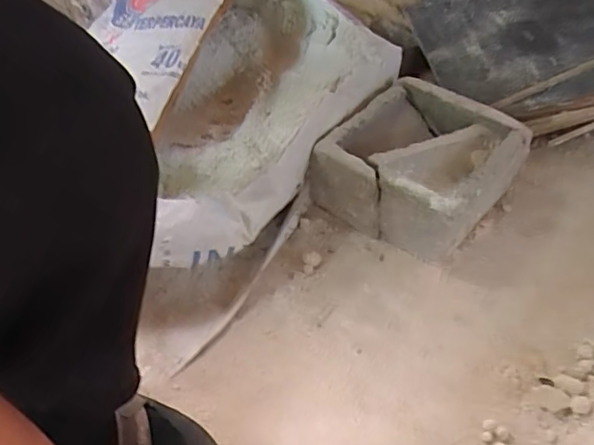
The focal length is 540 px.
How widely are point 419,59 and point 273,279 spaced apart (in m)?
0.41

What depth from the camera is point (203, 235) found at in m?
0.59

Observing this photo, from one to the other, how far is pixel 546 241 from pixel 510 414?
0.22 metres

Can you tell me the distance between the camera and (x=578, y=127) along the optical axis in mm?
738

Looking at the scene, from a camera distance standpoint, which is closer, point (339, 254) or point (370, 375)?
point (370, 375)

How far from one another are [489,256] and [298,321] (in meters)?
0.24

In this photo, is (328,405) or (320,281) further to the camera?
(320,281)

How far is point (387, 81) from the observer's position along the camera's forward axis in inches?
28.52

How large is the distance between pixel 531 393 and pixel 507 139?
296 mm

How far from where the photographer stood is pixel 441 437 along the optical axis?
528 mm

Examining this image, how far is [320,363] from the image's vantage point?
1.908ft

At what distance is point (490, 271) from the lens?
0.64 metres

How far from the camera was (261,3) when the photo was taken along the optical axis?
0.83 m

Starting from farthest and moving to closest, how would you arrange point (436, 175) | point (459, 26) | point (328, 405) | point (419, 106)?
point (459, 26) → point (419, 106) → point (436, 175) → point (328, 405)

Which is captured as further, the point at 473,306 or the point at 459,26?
the point at 459,26

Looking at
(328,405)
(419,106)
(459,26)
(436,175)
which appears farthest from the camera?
(459,26)

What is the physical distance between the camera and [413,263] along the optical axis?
0.64 metres

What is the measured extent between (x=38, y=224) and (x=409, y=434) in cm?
42.3

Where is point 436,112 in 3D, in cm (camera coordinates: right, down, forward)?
(18.6, -14.6, 72.4)

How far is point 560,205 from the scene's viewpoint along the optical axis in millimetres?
680

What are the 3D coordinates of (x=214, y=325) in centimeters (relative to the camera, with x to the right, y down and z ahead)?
(-9.4, 11.7, 61.3)

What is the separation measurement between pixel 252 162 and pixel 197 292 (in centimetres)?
16.7

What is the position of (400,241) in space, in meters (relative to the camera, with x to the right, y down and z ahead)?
(0.124, 0.022, 0.649)
